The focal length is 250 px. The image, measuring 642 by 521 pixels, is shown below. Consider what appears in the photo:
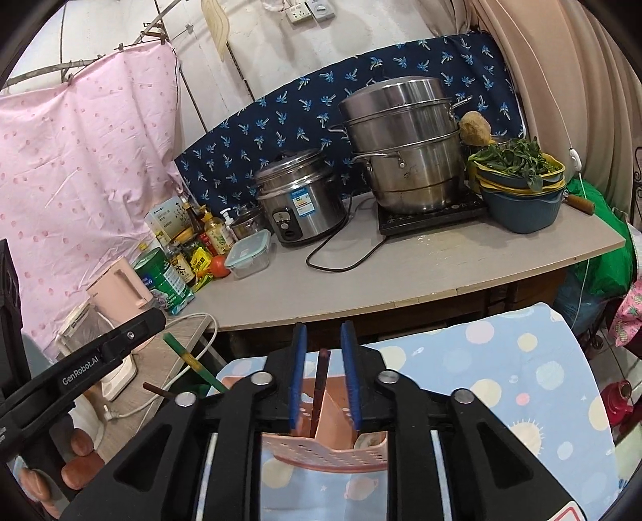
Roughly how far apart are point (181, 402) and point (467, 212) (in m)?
0.609

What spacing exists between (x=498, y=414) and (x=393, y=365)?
181 millimetres

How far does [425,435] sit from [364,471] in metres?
0.263

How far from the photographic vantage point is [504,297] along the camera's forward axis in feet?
1.727

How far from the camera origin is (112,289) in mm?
490

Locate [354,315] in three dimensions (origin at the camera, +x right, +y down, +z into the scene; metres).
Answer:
(0.058, 0.085, 0.452)

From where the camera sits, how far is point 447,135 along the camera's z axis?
0.436 metres

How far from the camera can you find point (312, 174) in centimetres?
67.0

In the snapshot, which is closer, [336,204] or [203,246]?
[336,204]

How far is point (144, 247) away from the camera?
79.8 centimetres

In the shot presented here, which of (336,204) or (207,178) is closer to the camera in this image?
(336,204)

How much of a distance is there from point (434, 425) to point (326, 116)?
918 mm

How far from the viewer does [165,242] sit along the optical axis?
2.568 ft

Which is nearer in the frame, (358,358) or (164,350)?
(358,358)

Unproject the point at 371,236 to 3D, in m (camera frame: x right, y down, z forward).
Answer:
(0.129, -0.088, 0.652)

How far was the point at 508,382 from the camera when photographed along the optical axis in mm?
234

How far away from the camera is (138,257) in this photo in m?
0.766

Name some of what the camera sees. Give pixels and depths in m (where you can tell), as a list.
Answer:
- dark brown chopstick (320, 385)
- basket (329, 449): 0.175 m
